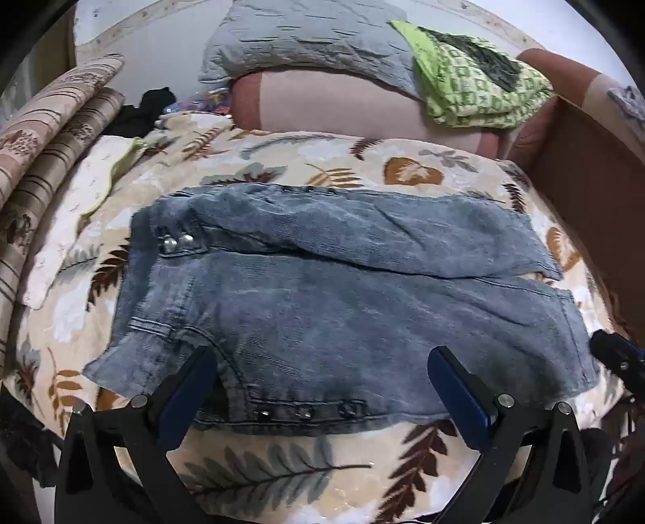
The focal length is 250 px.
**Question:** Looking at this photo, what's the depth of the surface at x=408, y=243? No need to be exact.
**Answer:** 26 cm.

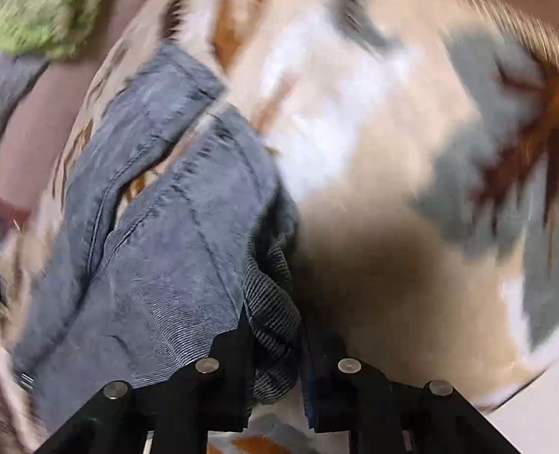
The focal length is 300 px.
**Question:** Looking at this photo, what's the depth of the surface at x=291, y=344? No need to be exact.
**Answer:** 11 cm.

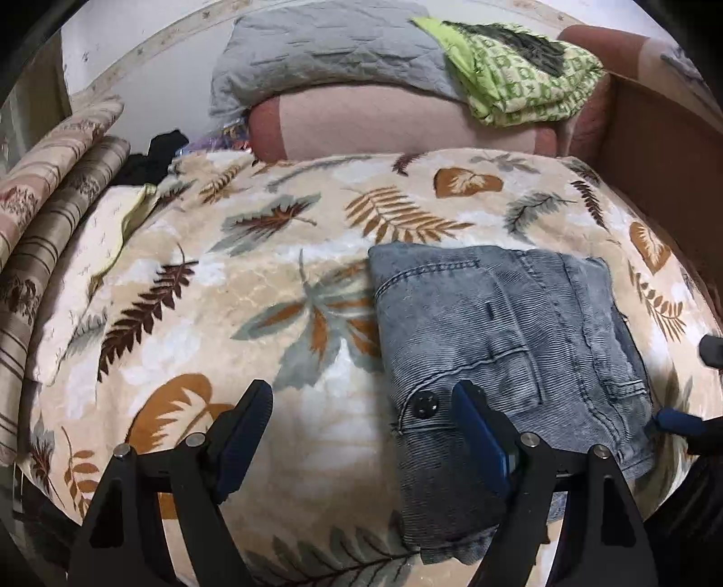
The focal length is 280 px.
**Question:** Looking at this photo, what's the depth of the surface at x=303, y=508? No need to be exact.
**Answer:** 13 cm.

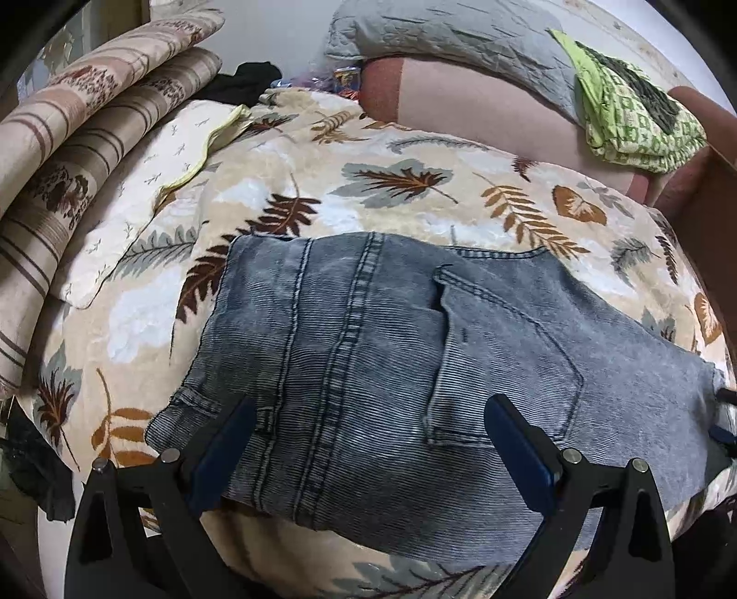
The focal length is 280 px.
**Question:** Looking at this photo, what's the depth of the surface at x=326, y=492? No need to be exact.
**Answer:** 10 cm.

